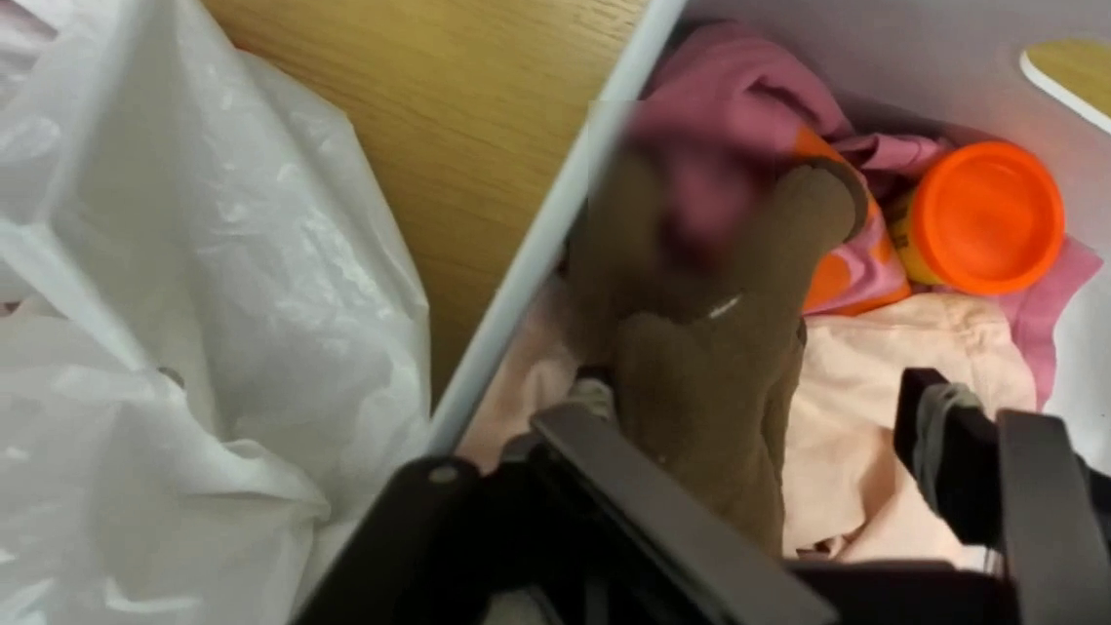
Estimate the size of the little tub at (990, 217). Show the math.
Real span ≈ 5.0 cm
Edge pixels: (977, 142), (977, 294)
Span in pixels = 294 - 142 = 152 px
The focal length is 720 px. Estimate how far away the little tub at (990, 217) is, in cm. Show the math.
Depth = focal length × real span / span in pixels = 720 × 5.0 / 152 = 23.7 cm
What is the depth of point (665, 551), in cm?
8.7
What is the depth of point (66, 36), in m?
0.215
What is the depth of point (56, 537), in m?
0.170
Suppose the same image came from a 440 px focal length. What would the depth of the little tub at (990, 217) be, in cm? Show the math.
Depth = focal length × real span / span in pixels = 440 × 5.0 / 152 = 14.5 cm
